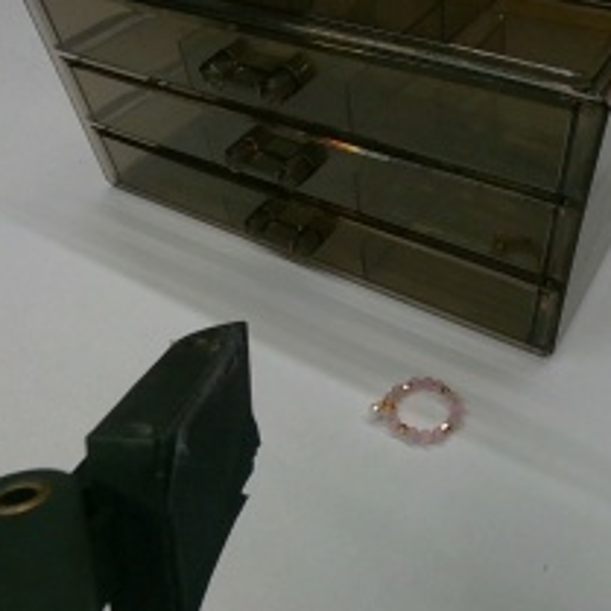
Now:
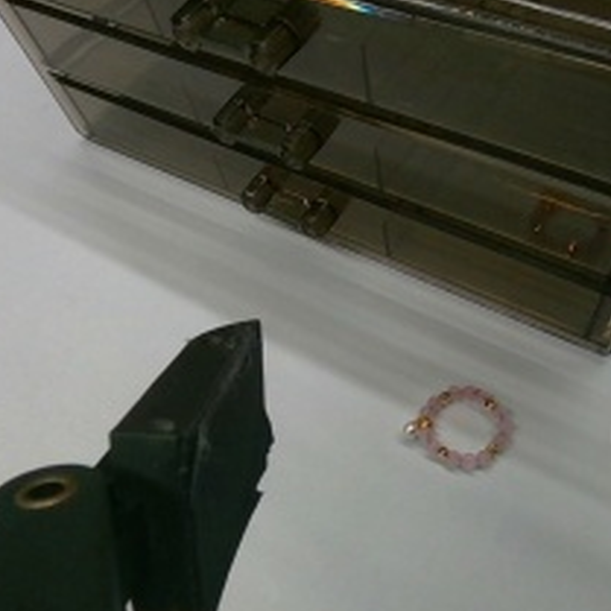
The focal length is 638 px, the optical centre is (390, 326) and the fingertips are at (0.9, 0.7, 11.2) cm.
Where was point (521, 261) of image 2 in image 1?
[472, 268]
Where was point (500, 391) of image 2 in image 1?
[455, 383]
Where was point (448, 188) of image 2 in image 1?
[412, 207]
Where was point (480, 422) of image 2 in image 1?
[436, 406]
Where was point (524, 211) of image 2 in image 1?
[472, 221]
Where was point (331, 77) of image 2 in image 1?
[323, 112]
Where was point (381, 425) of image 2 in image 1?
[349, 407]
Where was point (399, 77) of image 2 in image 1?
[374, 109]
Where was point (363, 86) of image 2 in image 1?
[347, 118]
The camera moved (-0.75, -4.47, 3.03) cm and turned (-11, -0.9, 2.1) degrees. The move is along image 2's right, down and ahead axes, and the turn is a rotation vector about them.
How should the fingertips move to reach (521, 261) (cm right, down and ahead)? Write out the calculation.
Same point in image 1: (472, 268)
Lens distortion: small
Corrected for the turn = (472, 268) rotated by (11, 0.9, -2.1) degrees = (481, 137)
Disparity in y = 137 - 261 = -124 px
Pixels from centre = 137 - 326 = -189 px
Depth = (focal length * move down - pixels from centre * move ahead) / disparity = (638 * (-4.47) - (-189) * 3.03) / (-124) = (-2851.86 - (-572.67)) / (-124) = -2279.19 / (-124) = 18.4 cm
Right of the camera = (x - centre x) * depth / focal length = (521 - 390) * 18.4 / 638 = 3.8 cm
Down from the camera = (y - centre y) * depth / focal length = (261 - 326) * 18.4 / 638 = -1.9 cm
From the fingertips = (right, down, depth) - fingertips = (3.8, -1.9, 18.4) - (0.9, 0.7, 11.2) = (2.9, -2.6, 7.2) cm
Would the fingertips close on that exact spot? no
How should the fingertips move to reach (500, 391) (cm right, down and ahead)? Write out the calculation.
Same point in image 1: (455, 383)
Lens distortion: small
Corrected for the turn = (455, 383) rotated by (11, 0.9, -2.1) degrees = (465, 258)
Disparity in y = 258 - 391 = -133 px
Pixels from centre = 258 - 326 = -68 px
Depth = (focal length * move down - pixels from centre * move ahead) / disparity = (638 * (-4.47) - (-68) * 3.03) / (-133) = (-2851.86 - (-206.04)) / (-133) = -2645.82 / (-133) = 19.9 cm
Right of the camera = (x - centre x) * depth / focal length = (500 - 390) * 19.9 / 638 = 3.4 cm
Down from the camera = (y - centre y) * depth / focal length = (391 - 326) * 19.9 / 638 = 2.0 cm
From the fingertips = (right, down, depth) - fingertips = (3.4, 2.0, 19.9) - (0.9, 0.7, 11.2) = (2.5, 1.3, 8.7) cm
Would the fingertips close on that exact spot? no
